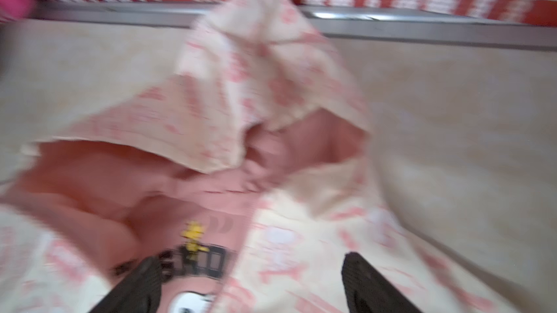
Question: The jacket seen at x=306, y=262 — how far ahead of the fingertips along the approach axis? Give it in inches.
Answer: 2.7 inches

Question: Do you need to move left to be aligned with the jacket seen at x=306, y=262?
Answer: no

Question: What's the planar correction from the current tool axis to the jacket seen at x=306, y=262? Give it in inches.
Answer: right by 2.0 inches, then down by 3.2 inches

